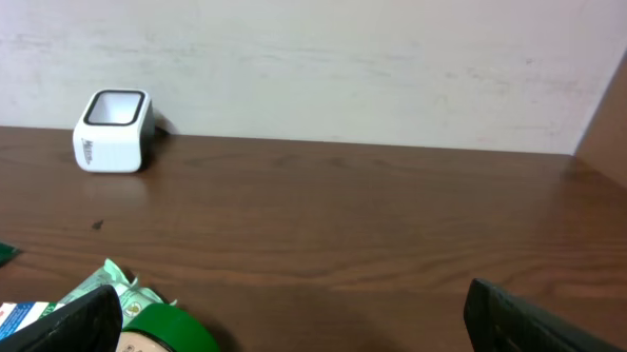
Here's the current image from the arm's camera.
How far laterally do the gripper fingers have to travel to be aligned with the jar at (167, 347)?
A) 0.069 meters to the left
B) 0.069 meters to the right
A
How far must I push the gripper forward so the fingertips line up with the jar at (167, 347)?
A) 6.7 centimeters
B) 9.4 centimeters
A
